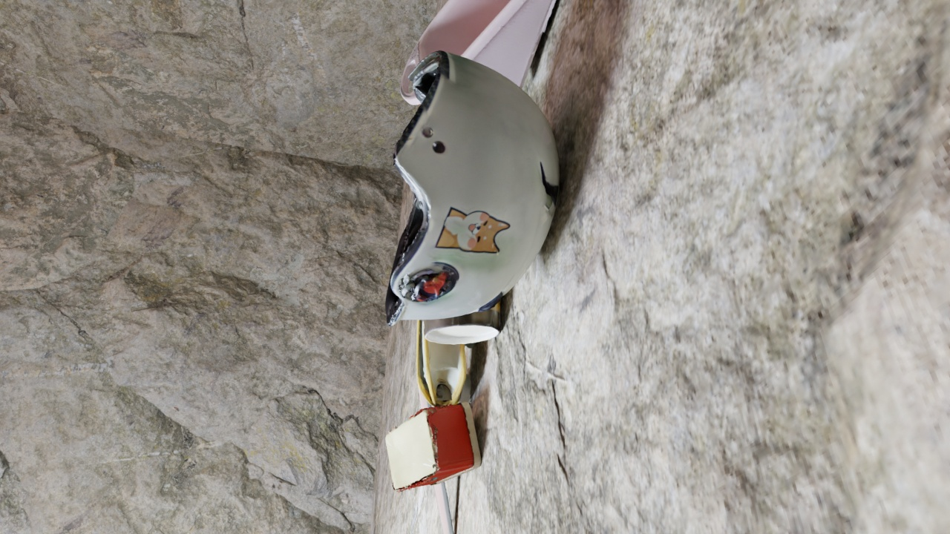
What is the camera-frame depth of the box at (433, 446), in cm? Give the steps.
Edge pixels: (387, 455), (477, 437)
Actual size across the view ≈ 12.1 cm
Size in the image = √((477 − 387)² + (455 − 437)²) = 92 px
Focal length ≈ 680 px
Distance from the camera = focal length × actual size / size in the image = 680 × 12.1 / 92 = 89.4 cm
